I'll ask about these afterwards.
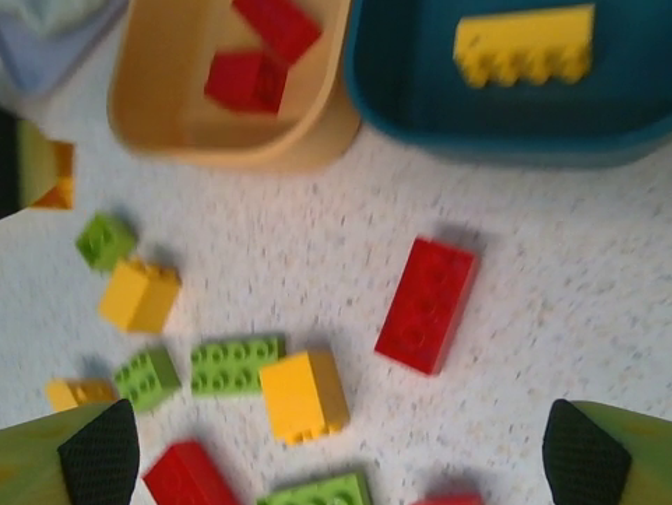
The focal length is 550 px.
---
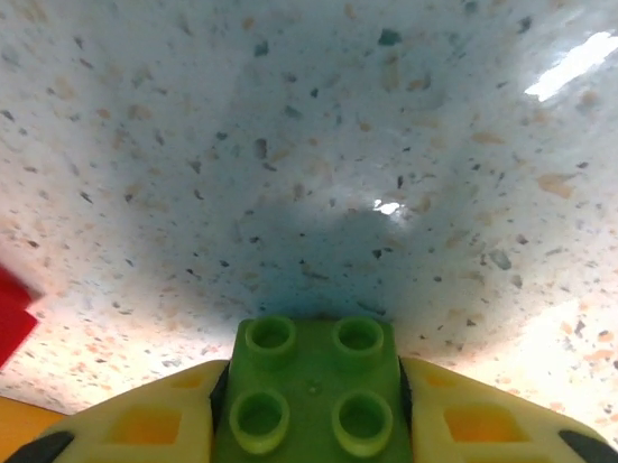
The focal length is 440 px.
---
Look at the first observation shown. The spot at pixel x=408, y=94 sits 12 inches from the camera.
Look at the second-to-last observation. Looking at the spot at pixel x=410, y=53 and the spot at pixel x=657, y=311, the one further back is the spot at pixel x=410, y=53.
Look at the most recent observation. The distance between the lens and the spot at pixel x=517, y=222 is 3 inches.
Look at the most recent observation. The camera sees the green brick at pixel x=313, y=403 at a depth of 3 inches.
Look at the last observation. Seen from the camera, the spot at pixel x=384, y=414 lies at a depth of 3 inches.
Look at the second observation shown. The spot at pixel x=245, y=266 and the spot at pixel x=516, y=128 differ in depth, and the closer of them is the spot at pixel x=516, y=128.
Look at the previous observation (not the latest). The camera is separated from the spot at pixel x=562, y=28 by 10 inches.
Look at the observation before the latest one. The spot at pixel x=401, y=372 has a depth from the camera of 12 inches.
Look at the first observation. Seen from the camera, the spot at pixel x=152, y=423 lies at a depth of 14 inches.
